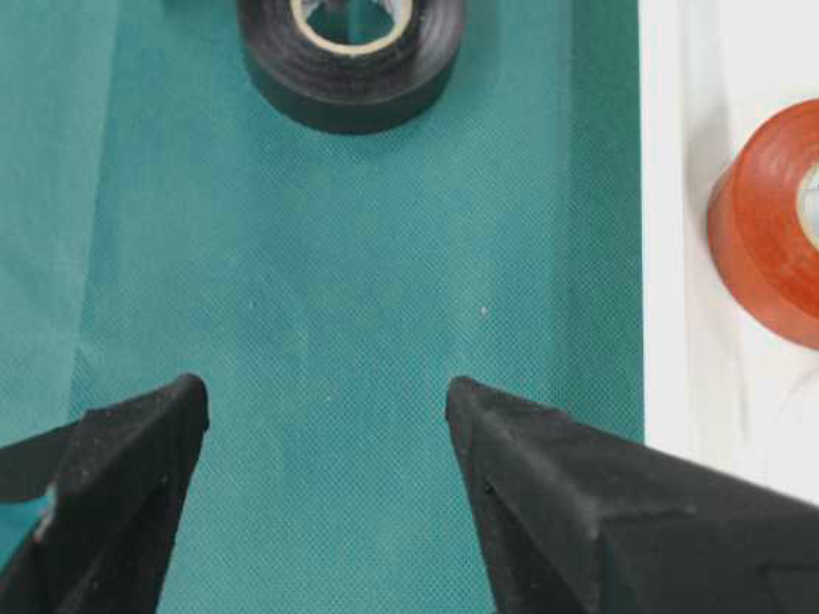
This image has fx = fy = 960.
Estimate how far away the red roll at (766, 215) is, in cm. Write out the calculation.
Physical size ~ 6.0 cm
Opposite edges: (766, 120), (766, 328)
Size in the image = 328 - 120 = 208 px
Depth = focal length * physical size / size in the image = 960 * 6.0 / 208 = 27.7 cm
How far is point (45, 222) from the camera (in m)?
0.289
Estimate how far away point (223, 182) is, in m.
0.294
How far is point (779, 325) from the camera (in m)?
0.274
